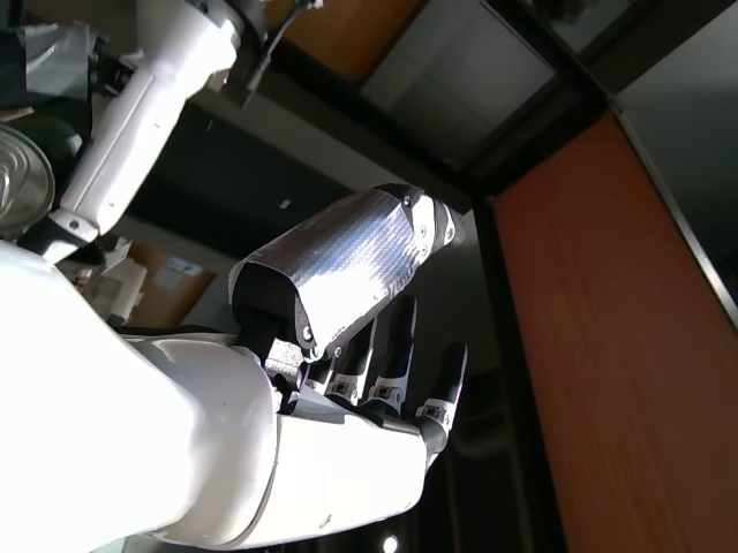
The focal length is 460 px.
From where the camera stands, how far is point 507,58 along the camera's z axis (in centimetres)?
225.5

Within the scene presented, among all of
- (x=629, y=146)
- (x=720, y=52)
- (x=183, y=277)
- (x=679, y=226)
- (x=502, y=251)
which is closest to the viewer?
(x=679, y=226)

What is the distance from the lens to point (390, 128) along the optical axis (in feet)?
2.62

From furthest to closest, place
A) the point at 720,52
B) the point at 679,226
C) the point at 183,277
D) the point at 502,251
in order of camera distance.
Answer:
1. the point at 183,277
2. the point at 720,52
3. the point at 502,251
4. the point at 679,226

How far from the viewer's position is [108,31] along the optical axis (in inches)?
69.72

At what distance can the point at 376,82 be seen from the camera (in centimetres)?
235.2

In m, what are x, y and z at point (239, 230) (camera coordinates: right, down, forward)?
(-0.858, -0.318, 2.913)

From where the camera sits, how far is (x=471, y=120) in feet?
8.33

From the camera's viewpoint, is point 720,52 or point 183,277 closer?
point 720,52

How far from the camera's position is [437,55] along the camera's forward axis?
2.24 m

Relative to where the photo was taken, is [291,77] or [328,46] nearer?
[291,77]

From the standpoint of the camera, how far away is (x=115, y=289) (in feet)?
11.35

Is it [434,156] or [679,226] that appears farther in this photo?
[434,156]

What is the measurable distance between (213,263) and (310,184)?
0.90 m

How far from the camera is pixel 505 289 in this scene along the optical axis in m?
0.78

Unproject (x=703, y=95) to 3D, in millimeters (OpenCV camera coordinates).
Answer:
(1702, -953, 2299)

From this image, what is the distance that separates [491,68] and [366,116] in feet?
5.99

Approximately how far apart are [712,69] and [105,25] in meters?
2.75

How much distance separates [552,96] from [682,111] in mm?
680

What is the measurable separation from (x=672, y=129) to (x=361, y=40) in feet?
5.78

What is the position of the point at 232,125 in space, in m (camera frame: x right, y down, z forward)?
(-0.661, -0.734, 2.126)

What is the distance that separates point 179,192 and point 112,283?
1.29 metres

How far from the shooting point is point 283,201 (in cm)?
273.7
